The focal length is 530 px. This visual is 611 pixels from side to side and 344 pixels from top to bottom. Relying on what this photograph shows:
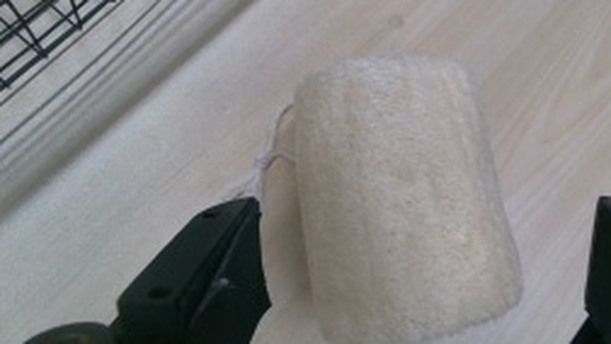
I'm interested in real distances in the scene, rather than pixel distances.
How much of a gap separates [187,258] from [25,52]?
0.121 metres

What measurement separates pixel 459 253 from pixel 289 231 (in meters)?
0.070

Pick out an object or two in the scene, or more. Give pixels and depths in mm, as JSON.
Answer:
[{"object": "sponge", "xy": [403, 209], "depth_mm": 135}]

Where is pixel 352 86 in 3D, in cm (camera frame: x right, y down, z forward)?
(1.3, -2.3, 14.0)

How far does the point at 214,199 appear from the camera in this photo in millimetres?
180

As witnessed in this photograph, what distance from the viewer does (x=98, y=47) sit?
17.5cm

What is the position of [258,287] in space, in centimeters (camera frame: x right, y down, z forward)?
(-0.8, 2.1, 9.6)

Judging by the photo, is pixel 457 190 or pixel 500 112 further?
pixel 500 112

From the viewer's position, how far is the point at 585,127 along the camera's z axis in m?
0.223

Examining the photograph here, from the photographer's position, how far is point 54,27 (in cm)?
17.2

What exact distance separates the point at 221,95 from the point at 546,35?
0.143 meters

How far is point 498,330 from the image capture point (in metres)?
0.203

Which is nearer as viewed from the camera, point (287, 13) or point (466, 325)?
point (466, 325)

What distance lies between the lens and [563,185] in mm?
217

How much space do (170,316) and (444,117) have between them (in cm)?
9.6

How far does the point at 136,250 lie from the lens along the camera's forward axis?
17.3cm

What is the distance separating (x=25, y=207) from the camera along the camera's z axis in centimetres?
16.6

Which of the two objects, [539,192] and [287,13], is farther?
[539,192]
